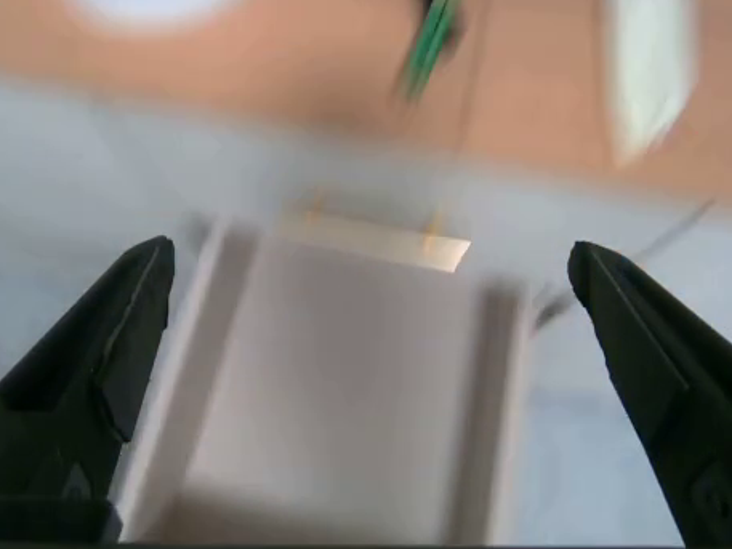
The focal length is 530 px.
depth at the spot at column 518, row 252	40.1 cm
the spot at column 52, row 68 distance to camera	32.2 cm
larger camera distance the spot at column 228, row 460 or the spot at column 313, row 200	The spot at column 228, row 460
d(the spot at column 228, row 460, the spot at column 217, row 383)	9.4 cm
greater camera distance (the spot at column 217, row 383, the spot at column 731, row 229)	The spot at column 217, row 383
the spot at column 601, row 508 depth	98.1 cm
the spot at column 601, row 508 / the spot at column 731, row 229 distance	82.5 cm
